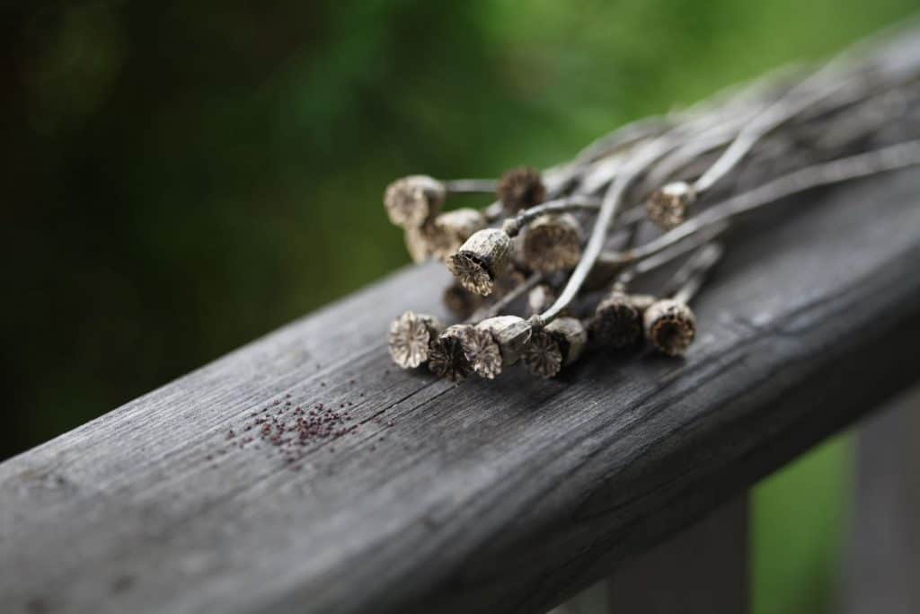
How wide should I open the fingers to get around the small round pod near x=482, y=260? In cm, please. Reply in plain English.
Answer:
1.0 centimeters or so.
Let me know the length of the dried poppy seed pod near x=443, y=234. In cm, please. Reply in plain English.
Answer:
Around 1.9 centimeters long.
Check which of the dried flower stem near x=604, y=225 and the pile of dark red seed is farther from the camera. Reply in plain English.
Answer:
The dried flower stem, I'd say.
